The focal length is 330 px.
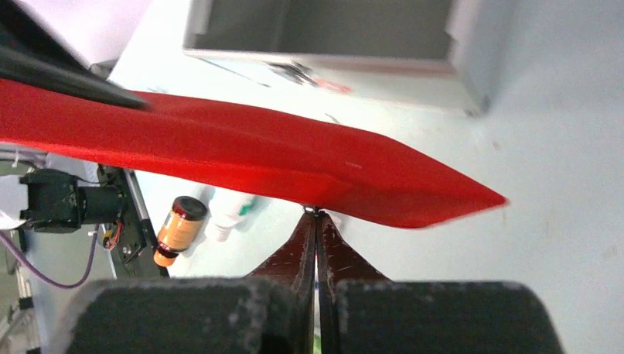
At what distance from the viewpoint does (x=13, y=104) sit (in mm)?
96

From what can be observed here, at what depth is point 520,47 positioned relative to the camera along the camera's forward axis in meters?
0.259

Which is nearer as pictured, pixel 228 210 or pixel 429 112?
pixel 429 112

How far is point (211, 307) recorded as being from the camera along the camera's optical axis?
0.033m

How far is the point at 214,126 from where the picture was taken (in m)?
0.110

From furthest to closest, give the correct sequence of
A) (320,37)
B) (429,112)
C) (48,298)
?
(48,298)
(320,37)
(429,112)

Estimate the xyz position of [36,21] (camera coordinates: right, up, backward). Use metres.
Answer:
(-0.112, 0.063, -0.137)

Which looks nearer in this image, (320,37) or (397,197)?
(397,197)

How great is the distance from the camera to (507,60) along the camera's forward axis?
0.264 m

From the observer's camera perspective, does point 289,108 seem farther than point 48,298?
No

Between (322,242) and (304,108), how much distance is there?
0.288 meters

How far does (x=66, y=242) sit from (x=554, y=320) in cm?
84.5

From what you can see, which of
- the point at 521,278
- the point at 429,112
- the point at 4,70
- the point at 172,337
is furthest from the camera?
the point at 429,112

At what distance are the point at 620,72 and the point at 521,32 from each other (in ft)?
0.236

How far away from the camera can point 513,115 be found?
25.9 cm

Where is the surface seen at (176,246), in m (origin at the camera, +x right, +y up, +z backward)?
(-0.181, -0.093, -0.445)

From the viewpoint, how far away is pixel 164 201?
519mm

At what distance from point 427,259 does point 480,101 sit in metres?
0.139

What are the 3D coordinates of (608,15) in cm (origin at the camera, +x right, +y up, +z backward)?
(20.9, 11.4, -23.0)

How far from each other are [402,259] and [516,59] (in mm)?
192

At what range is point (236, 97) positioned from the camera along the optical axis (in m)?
0.438

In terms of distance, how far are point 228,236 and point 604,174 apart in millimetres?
367

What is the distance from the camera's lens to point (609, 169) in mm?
224
